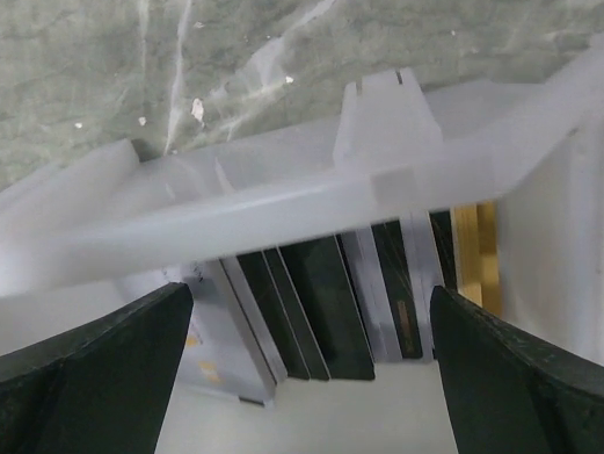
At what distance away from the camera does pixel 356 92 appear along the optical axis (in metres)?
0.137

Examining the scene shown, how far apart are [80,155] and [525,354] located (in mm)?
154

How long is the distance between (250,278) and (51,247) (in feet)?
0.254

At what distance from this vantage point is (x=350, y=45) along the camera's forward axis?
136 mm

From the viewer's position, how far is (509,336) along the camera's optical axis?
0.315 ft

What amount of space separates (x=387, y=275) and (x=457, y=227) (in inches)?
1.16

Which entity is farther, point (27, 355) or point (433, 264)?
point (433, 264)

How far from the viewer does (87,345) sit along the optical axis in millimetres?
90

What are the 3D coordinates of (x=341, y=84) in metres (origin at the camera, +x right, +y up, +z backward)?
(0.012, 0.044, -0.142)

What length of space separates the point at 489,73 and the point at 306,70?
56 mm

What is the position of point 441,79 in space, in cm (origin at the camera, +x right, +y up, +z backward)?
(4.3, 4.5, -13.7)

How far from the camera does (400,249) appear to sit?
151mm

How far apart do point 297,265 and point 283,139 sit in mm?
43

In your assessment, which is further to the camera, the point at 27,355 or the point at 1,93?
the point at 1,93

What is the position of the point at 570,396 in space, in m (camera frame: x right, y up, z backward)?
(0.038, -0.024, -0.061)

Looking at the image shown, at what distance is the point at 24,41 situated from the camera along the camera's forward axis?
5.83 inches

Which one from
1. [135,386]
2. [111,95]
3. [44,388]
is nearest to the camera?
[44,388]

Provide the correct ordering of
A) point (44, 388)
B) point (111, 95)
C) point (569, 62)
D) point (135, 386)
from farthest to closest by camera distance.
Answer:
point (111, 95)
point (569, 62)
point (135, 386)
point (44, 388)

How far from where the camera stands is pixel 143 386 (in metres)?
0.109

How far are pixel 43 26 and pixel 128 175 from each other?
0.167ft

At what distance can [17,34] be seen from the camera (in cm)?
14.7

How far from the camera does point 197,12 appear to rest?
0.450ft
